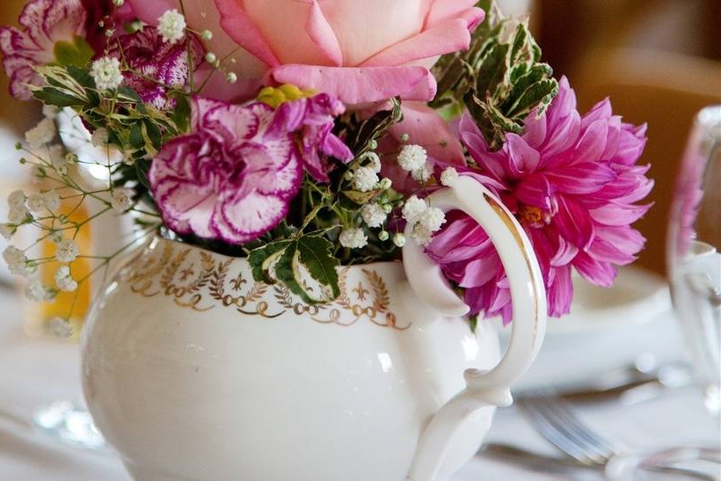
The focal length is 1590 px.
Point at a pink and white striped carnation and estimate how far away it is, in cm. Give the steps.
Location: (227, 172)
Endpoints: (162, 211), (292, 137)
Span in pixels = √((292 − 162)² + (211 − 137)²) = 150 px
Real span ≈ 4.5 cm
Distance = focal length × real span ÷ span in pixels = 1590 × 4.5 ÷ 150 = 47.7 cm
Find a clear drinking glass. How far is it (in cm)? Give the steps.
Location: (102, 244)
Endpoints: (73, 445), (78, 118)
Span in pixels = √((78 − 73)² + (445 − 118)²) = 327 px
Real span ≈ 14.1 cm
Distance = focal length × real span ÷ span in pixels = 1590 × 14.1 ÷ 327 = 68.6 cm
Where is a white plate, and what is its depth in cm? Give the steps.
Location: (607, 330)
Endpoints: (517, 384), (670, 300)
Span in pixels = √((670 − 517)² + (384 − 300)²) = 175 px
Real span ≈ 9.1 cm
Distance = focal length × real span ÷ span in pixels = 1590 × 9.1 ÷ 175 = 82.7 cm
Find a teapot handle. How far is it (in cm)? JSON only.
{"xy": [453, 306], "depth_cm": 54.1}
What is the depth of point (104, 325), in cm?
55.8
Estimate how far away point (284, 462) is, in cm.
53.1
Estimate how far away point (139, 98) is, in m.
0.510
